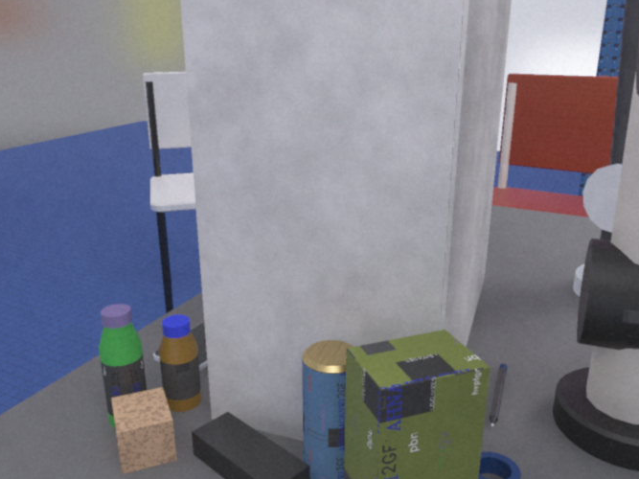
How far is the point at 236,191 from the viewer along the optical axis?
1.838ft

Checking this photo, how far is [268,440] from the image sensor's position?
58.6cm

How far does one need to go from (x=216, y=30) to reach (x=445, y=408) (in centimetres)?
36.2

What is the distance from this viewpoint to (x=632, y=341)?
22.49 inches

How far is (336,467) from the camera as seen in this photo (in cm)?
54.7

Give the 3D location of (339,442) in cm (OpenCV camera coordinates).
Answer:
(1.8, 17.9, 53.9)

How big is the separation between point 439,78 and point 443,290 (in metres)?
0.178

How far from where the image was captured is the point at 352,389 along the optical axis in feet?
1.638

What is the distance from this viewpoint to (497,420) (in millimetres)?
657

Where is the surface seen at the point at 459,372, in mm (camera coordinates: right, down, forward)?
(106, 101, 466)

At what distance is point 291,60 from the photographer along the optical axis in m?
0.502

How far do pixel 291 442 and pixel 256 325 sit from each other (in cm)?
13.1

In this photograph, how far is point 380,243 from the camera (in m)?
0.529

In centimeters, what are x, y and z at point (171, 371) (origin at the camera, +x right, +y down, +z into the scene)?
(-16.2, 14.3, 65.7)

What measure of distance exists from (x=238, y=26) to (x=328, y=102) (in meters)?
0.100

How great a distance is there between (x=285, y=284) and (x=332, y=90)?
0.186 metres

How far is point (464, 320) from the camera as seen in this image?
73.3 cm
